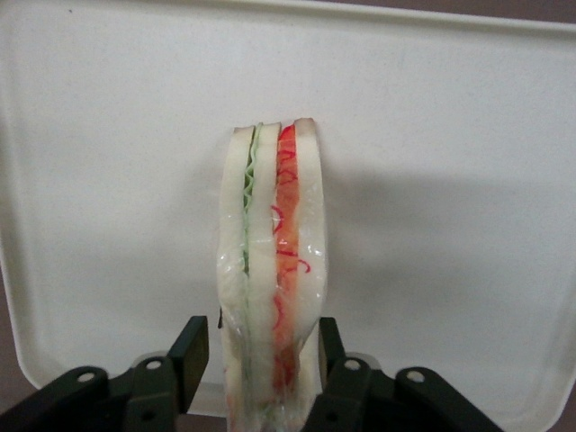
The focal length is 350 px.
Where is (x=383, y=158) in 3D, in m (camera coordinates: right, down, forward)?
(0.054, -0.036, 0.202)

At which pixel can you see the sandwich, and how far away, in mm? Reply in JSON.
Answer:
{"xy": [274, 252], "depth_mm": 148}

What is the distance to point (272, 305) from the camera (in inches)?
5.79

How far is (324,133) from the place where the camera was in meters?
0.199

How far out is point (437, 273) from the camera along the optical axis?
0.729ft

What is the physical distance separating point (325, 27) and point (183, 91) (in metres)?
0.085

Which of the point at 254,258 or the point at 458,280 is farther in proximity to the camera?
the point at 458,280

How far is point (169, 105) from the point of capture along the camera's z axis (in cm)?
19.8

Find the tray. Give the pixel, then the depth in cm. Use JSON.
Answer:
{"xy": [451, 179], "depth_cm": 20.4}

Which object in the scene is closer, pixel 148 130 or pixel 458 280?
pixel 148 130

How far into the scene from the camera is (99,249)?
22.7 cm

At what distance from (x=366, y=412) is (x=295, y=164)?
10.7 cm

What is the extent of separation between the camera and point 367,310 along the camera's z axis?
232 mm

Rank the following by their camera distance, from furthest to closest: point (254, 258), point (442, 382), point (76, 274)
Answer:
1. point (76, 274)
2. point (254, 258)
3. point (442, 382)

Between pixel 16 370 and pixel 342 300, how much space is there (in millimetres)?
247

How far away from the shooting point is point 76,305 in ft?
0.788

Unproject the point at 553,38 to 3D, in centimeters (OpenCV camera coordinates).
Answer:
(13.6, -9.4, 18.0)

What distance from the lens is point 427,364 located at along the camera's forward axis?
9.57 inches

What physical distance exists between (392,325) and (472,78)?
158 millimetres
